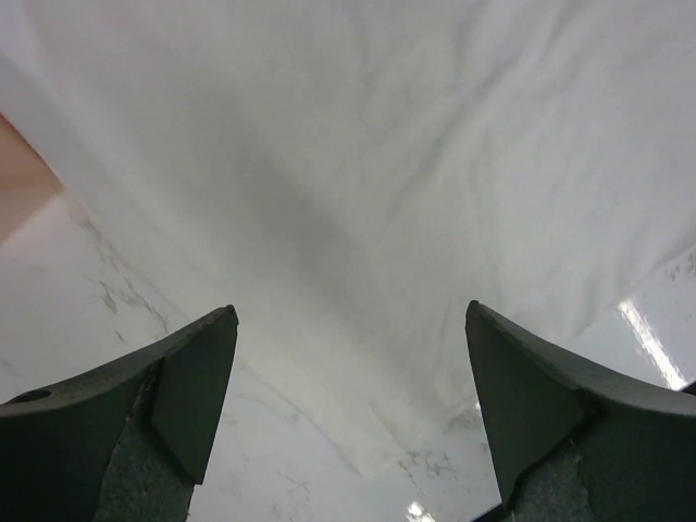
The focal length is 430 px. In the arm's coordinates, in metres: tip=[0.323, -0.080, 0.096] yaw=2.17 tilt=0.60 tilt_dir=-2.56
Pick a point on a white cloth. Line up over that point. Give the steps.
White cloth: at (349, 169)
Going straight down, the gripper lands at: (349, 253)
Gap right in the picture ≈ 0.001 m
Gap up in the picture ≈ 0.045 m
Picture right, in the arm's axes = (cos(yaw), sin(yaw)) = (cos(2.17), sin(2.17)) = (-0.564, 0.826)
Picture up, in the arm's axes = (-sin(yaw), cos(yaw)) = (-0.826, -0.564)
Move = gap right × picture right + gap up × picture up = 0.001 × (-0.564, 0.826) + 0.045 × (-0.826, -0.564) = (-0.038, -0.025) m
Target = tip + move = (0.323, -0.080) + (-0.038, -0.025) = (0.285, -0.105) m
Distance to move = √((-0.038)² + (-0.025)²) = 0.045 m
Lined up before moving (within 0.02 m)? 0.045 ≥ 0.02, so no
